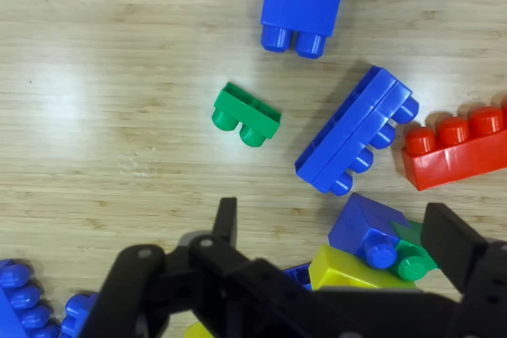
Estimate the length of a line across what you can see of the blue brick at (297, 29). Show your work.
Physical size ≈ 6.1 cm
Endpoints: (262, 29), (333, 29)
Size in pixels = 333 - 262 = 71 px
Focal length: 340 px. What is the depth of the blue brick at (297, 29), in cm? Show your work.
Depth = focal length · physical size / size in pixels = 340 · 6.1 / 71 = 29.2 cm
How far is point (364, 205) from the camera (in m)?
0.36
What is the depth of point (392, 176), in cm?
37.6
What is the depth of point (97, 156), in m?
0.37
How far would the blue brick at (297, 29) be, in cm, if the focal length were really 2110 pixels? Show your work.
Depth = focal length · physical size / size in pixels = 2110 · 6.1 / 71 = 181.3 cm
